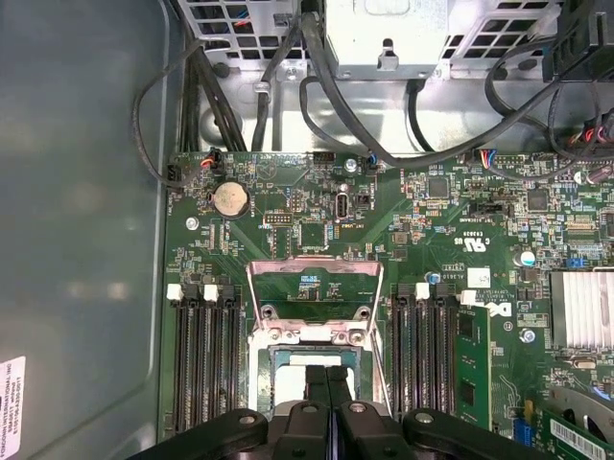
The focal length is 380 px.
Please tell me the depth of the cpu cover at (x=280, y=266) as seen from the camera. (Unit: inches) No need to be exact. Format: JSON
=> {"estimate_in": 9}
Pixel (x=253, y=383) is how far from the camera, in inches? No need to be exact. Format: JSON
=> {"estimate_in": 8}
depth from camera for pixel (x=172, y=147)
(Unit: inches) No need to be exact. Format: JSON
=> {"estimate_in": 9}
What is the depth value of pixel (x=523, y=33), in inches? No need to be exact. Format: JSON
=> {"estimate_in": 8}
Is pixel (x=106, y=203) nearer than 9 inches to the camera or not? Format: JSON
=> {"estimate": true}
